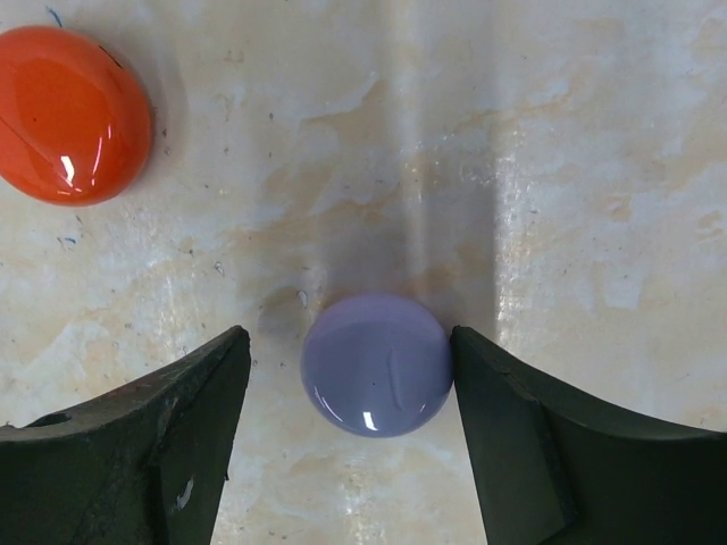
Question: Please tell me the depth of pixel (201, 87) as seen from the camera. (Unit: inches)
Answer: 5.3 in

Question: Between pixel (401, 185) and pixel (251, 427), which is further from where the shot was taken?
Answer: pixel (251, 427)

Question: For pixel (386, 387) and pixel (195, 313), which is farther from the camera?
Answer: pixel (195, 313)

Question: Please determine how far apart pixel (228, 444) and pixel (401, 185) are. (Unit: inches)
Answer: 3.6 in

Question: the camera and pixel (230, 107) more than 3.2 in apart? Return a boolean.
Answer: true

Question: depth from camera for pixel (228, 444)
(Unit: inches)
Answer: 4.9 in

